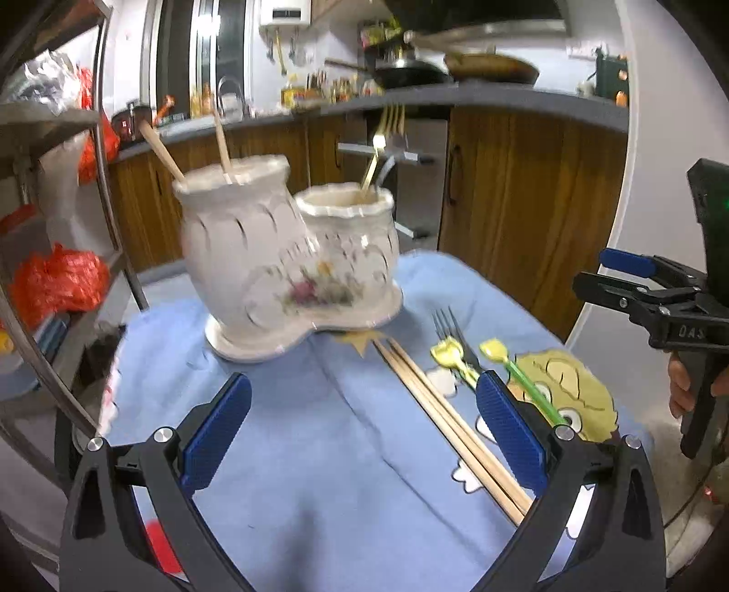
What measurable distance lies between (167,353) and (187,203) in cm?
14.8

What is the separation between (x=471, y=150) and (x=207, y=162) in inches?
49.56

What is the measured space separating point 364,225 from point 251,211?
78 mm

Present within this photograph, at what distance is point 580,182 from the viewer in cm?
31.8

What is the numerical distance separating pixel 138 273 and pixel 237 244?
1614 millimetres

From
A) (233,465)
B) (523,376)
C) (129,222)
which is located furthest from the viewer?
(129,222)

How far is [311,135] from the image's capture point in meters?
1.27

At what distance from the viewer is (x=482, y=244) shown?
1.862ft

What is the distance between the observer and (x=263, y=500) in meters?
0.13

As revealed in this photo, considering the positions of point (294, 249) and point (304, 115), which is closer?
point (294, 249)

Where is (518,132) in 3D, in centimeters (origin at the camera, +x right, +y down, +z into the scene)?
(28.8, -30.4, 38.7)

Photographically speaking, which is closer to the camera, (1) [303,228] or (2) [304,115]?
(1) [303,228]

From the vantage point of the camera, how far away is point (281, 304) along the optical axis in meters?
0.20

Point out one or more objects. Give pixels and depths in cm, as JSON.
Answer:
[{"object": "white ceramic double holder", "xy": [283, 268], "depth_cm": 17.9}, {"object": "blue cloth", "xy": [319, 433], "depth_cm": 17.0}]

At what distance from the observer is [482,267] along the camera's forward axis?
0.59 meters

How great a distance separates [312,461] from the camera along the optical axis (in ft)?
0.50

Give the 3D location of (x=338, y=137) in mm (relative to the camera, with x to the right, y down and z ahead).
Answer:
(-95, -663, 1020)

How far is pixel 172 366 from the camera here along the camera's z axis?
0.20 meters
